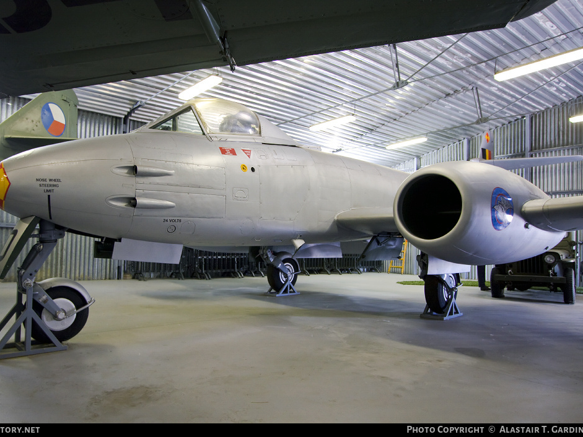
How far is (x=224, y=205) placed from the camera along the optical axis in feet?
17.5

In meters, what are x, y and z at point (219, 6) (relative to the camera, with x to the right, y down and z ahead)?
(-0.53, -1.57, 2.80)

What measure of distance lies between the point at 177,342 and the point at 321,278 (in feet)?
34.7

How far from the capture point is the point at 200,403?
2450 mm

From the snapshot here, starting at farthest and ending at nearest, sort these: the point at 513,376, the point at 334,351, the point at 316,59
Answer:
1. the point at 316,59
2. the point at 334,351
3. the point at 513,376

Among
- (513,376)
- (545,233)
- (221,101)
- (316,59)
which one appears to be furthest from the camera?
(316,59)

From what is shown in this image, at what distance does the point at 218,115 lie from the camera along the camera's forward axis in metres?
5.74

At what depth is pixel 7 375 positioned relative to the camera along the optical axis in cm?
299

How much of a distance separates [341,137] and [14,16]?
14.3 meters

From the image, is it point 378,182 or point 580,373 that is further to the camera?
point 378,182

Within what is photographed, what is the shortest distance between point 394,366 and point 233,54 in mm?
3103

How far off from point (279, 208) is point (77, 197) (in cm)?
287

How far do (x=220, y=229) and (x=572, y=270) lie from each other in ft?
26.3

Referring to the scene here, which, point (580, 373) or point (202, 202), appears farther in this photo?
point (202, 202)

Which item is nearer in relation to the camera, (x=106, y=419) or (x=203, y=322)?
(x=106, y=419)

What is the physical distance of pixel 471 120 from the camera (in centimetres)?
1522

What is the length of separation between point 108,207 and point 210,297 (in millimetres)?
4303

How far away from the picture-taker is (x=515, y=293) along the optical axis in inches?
425

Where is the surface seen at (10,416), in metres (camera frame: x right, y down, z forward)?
(-1.66, 1.17, 2.21)

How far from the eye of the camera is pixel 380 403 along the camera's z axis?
98.6 inches

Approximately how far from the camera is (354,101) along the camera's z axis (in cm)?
1272

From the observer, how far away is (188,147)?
508 centimetres

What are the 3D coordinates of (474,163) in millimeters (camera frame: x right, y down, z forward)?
(2109, -639, 4431)
